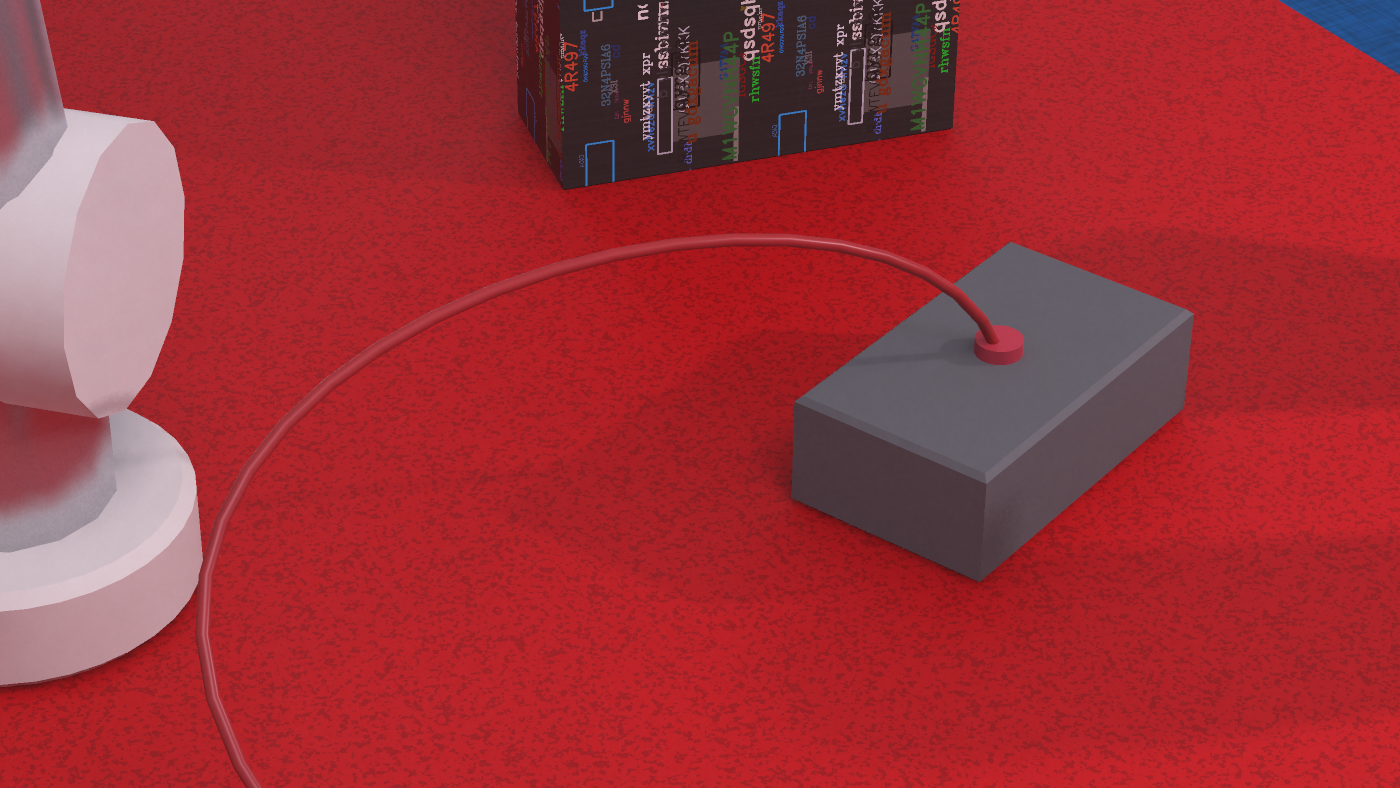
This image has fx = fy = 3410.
Prompt: Give me the direct distance from the spot at (1221, 570) to the spot at (347, 21).
[a] 0.31 m [b] 0.73 m [c] 0.48 m [d] 0.20 m
Response: [c]

Prompt: In this picture, how far from the camera is the spot at (347, 21)?
[a] 1.37 m [b] 0.88 m [c] 0.36 m [d] 0.57 m
Response: [a]

Prompt: Quick one: depth of the spot at (1221, 570)?
[a] 2.04 m [b] 1.07 m [c] 3.90 m
Response: [b]

Prompt: I need to know: is the spot at (861, 596) nearer the camera than the spot at (1310, 44) is?
[a] Yes [b] No
Response: [a]

